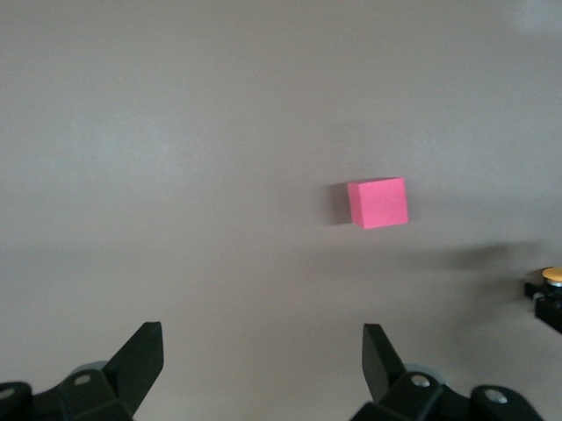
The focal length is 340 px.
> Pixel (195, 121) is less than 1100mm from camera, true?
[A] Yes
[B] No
[A] Yes
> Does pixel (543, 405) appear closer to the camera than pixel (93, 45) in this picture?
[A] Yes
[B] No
[B] No
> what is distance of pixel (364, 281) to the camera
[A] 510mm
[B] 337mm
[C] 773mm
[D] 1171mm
[A] 510mm
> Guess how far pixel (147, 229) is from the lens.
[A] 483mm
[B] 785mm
[A] 483mm
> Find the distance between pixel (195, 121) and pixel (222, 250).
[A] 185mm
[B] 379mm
[A] 185mm
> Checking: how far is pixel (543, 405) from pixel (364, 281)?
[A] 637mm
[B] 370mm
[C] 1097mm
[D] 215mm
[B] 370mm
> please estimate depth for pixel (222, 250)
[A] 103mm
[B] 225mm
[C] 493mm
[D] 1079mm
[C] 493mm
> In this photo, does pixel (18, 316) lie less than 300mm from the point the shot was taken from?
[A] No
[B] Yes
[A] No
